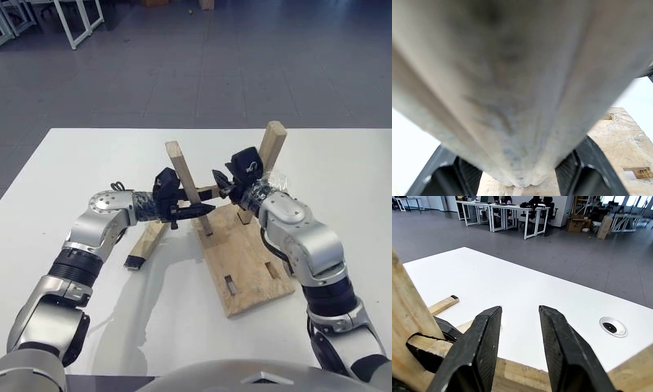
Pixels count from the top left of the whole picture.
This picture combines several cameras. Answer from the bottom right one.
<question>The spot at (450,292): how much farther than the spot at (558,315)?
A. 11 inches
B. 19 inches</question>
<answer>A</answer>
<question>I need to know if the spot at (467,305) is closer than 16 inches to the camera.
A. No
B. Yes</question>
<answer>B</answer>
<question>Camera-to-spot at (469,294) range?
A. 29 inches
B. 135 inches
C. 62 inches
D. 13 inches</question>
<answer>D</answer>
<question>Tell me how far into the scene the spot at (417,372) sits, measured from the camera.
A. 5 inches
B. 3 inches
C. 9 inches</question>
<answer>B</answer>
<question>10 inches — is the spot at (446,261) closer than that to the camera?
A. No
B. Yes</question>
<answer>A</answer>
